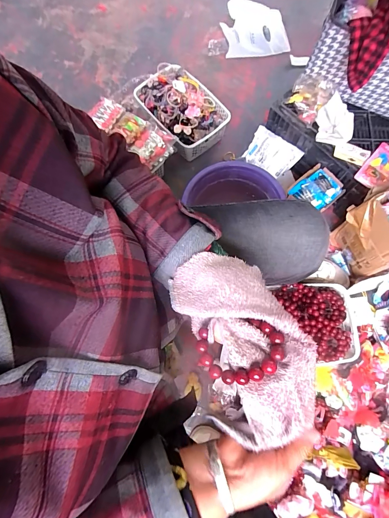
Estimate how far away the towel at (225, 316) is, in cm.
29.5
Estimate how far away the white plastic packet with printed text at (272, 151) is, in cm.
84.8
